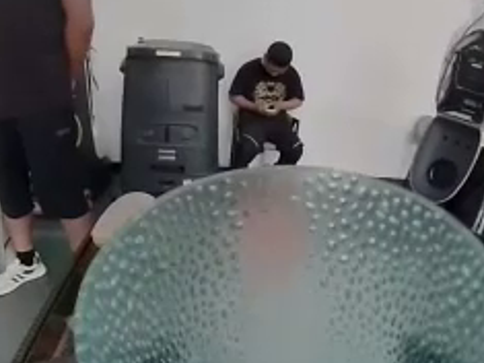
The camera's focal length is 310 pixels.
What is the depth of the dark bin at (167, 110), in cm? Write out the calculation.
Actual span: about 54.4 cm
Opposite edges: (123, 116), (218, 118)
Span in the image = sqrt((218 - 123)^2 + (118 - 116)^2) = 95 px
Depth = focal length * actual span / span in the image = 310 * 54.4 / 95 = 177.5 cm
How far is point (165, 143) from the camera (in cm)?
170.1
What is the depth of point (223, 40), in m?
2.179
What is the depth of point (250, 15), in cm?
215.7
